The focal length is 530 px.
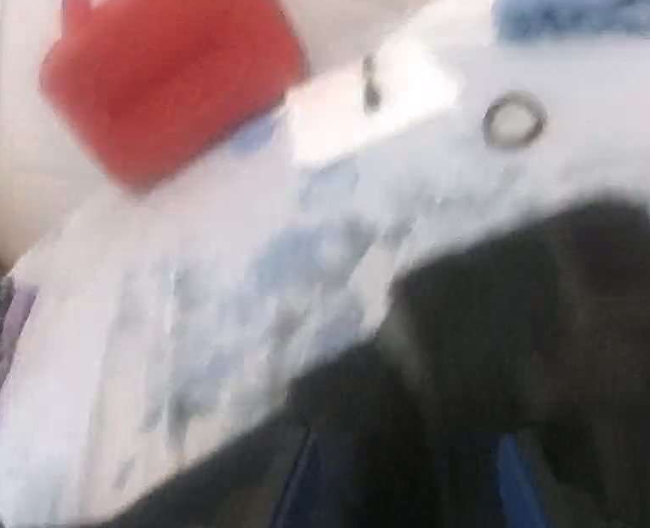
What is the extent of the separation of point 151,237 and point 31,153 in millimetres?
471

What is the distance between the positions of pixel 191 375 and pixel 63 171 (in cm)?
68.8

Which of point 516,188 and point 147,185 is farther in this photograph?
point 147,185

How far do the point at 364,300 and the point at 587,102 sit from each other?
26.1 centimetres

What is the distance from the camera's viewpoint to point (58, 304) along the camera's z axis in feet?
2.162

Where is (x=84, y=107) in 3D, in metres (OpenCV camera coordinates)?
(-0.302, -0.193, 0.583)

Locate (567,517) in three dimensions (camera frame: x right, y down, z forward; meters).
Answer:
(0.042, 0.045, 0.077)

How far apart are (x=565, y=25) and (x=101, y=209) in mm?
703

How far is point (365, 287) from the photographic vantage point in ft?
1.259

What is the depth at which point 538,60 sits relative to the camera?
0.480 m

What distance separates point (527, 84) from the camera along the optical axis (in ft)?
1.507

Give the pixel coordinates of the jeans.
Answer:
(635, 338)

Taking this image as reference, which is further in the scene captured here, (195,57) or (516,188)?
(195,57)

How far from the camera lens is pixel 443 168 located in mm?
431

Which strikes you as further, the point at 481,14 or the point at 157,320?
the point at 481,14

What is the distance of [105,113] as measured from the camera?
0.594m

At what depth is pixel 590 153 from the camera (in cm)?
36.2

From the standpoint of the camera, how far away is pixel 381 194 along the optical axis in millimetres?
449
